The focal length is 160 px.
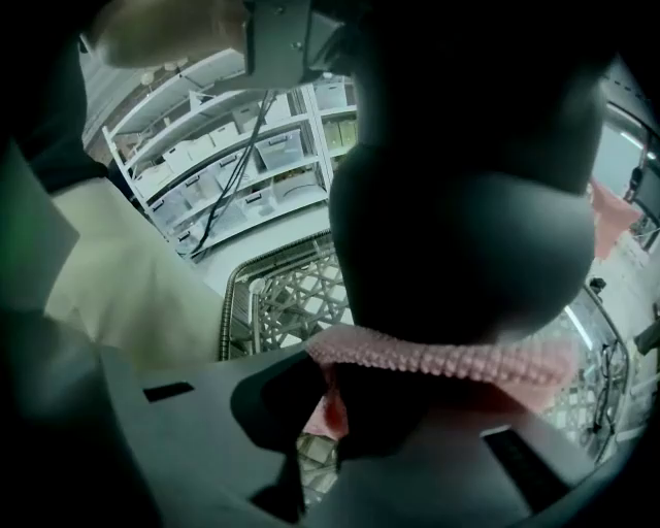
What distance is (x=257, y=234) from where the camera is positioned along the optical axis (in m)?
1.728

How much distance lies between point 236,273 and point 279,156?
1448 millimetres

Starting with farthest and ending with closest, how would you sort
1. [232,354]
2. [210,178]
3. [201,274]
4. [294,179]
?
[294,179] > [201,274] > [210,178] > [232,354]

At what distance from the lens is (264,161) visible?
1221 millimetres

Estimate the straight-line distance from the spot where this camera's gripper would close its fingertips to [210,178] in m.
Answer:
1.771

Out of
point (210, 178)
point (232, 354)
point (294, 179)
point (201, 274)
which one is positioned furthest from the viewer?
point (294, 179)

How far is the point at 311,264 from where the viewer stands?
27.2 centimetres

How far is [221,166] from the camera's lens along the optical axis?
42.40 inches

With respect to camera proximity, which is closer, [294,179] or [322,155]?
[322,155]

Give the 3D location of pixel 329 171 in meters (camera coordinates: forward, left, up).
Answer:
(1.493, 0.049, 0.980)

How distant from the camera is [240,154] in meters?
1.074

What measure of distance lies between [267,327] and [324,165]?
1655 mm

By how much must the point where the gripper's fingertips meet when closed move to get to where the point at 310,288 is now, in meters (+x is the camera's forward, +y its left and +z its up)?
(0.135, 0.030, 0.015)

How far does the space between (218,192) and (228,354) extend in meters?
1.728

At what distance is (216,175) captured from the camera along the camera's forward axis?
1126 millimetres

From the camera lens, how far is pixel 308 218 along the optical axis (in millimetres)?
1731

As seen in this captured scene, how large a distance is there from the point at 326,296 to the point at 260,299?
11.4 centimetres

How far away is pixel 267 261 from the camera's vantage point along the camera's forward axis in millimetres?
285

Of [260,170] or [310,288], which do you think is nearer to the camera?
[310,288]

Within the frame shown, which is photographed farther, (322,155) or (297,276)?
(322,155)

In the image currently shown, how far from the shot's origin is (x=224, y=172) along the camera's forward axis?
1.138m

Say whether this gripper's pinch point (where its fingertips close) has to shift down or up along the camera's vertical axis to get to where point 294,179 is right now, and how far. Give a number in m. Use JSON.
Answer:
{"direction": "up", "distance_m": 1.232}

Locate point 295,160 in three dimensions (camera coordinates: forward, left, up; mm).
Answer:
(1324, 377, 1016)

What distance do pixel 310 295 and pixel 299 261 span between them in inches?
3.03

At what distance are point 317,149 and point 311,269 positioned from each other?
1545 millimetres

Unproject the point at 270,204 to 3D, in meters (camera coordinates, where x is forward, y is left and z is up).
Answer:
(1.523, 0.674, 0.637)
